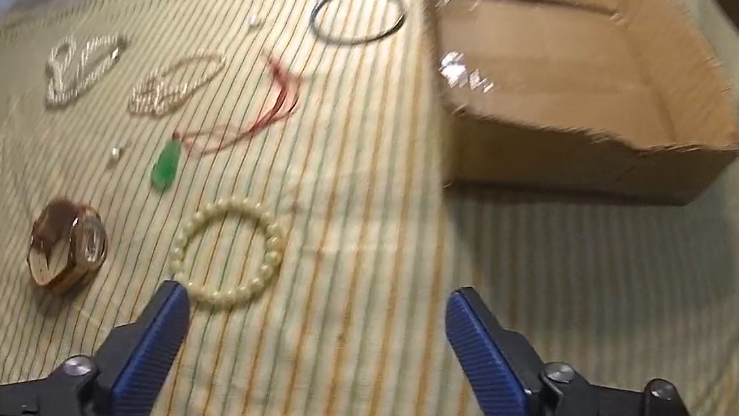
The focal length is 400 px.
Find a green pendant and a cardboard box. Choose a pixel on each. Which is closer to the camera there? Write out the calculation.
Green pendant: pixel (166, 167), depth ≈ 23.4 cm
Cardboard box: pixel (576, 78), depth ≈ 21.1 cm
Depths: 21.1 < 23.4
Closer: cardboard box
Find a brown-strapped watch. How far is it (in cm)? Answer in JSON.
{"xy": [72, 235], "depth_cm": 20.2}
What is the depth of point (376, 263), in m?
0.185
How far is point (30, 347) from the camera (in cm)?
19.1
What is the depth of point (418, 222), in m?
0.191
